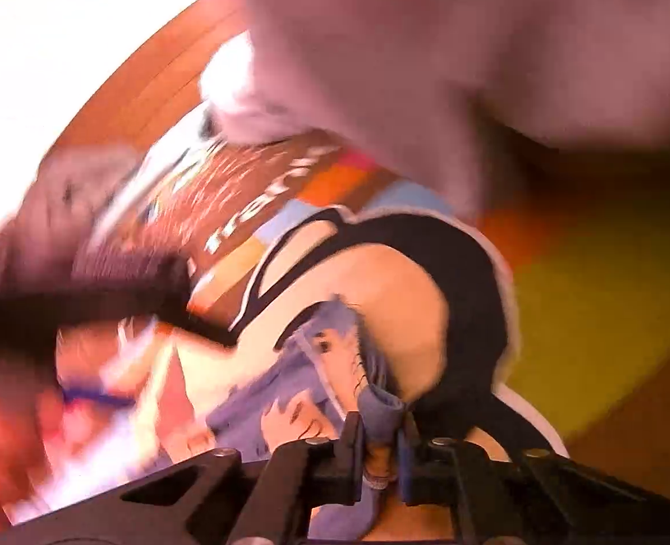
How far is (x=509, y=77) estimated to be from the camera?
11.0 centimetres

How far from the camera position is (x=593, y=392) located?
0.420 feet

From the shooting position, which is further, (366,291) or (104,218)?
(104,218)

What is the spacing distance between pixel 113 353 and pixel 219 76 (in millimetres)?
883

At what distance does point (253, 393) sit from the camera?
26.9 centimetres

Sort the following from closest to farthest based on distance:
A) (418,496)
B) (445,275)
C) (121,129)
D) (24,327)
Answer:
(418,496), (24,327), (445,275), (121,129)

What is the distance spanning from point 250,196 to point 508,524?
0.59m

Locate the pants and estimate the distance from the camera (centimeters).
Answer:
(317,349), 22.9 centimeters

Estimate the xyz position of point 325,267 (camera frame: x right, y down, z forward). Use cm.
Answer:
(-0.7, -0.4, 32.5)

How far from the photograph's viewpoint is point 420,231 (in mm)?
272

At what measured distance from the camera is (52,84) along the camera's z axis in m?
1.54

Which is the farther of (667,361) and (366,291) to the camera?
(366,291)

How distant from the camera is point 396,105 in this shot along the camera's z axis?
5.95 inches

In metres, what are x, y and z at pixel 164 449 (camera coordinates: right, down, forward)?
(-0.135, 0.131, 0.293)

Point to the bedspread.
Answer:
(633, 281)

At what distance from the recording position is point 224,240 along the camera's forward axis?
1.777ft

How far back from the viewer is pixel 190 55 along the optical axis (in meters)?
1.61

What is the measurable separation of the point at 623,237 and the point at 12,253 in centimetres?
25.3

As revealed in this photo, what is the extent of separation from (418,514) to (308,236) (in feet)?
0.90
